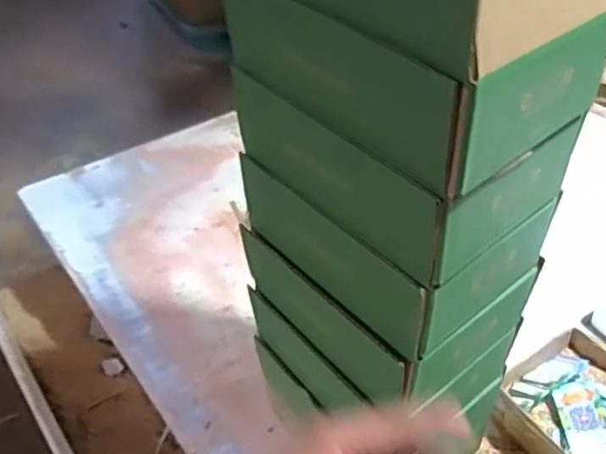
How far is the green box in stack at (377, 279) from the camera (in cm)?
60.5
